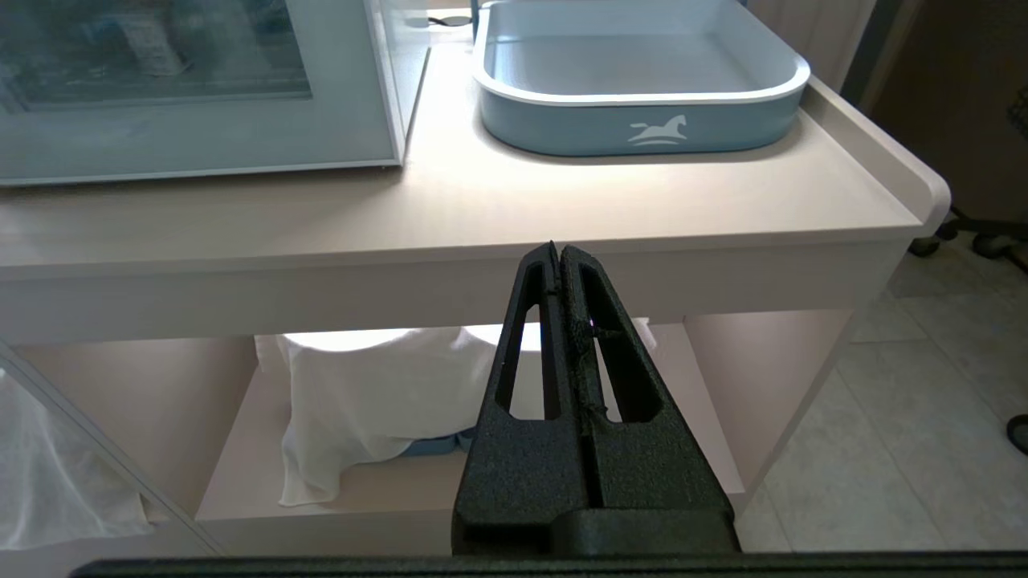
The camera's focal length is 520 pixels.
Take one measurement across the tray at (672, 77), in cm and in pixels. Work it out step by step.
Actual size ≈ 32.4 cm
Endpoints: (475, 77), (809, 77)
Size in pixels = 809 − 475 = 334 px
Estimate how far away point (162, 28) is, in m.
0.401
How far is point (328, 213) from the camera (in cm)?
44.9
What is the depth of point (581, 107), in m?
0.481
